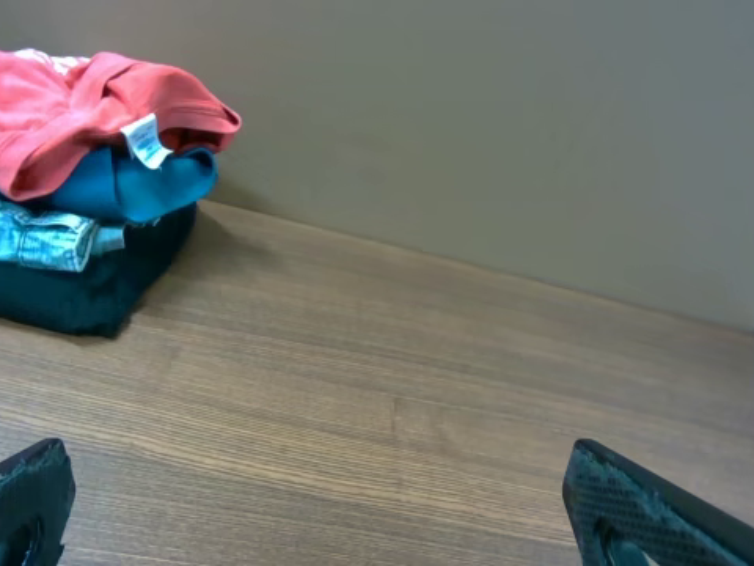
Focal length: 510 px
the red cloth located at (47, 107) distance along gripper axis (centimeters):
32.2
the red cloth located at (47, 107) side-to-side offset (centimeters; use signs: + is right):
-20.3
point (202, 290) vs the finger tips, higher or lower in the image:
higher
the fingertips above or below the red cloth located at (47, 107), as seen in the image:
below
